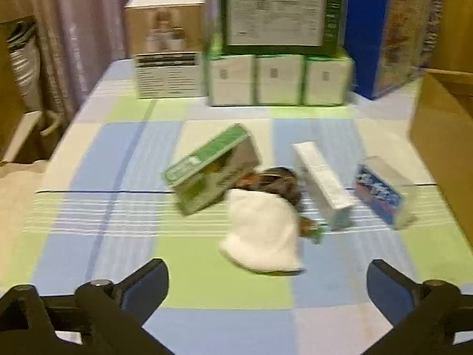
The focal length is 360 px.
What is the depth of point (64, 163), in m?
0.49
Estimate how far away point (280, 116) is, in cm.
60.6
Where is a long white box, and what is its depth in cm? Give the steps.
Pixel: (321, 185)
Edges: (308, 193), (336, 174)
Span in pixels = sqrt((336 - 308)^2 + (193 - 174)^2) = 34 px
Physical span: about 4.3 cm
Distance from the camera = focal length * physical span / span in pixels = 360 * 4.3 / 34 = 45.5 cm
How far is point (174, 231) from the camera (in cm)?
40.9
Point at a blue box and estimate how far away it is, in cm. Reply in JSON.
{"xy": [392, 34], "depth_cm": 59.2}
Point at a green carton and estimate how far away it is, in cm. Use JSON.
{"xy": [210, 174], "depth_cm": 41.9}
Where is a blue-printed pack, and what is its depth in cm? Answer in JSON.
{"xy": [382, 192], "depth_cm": 41.8}
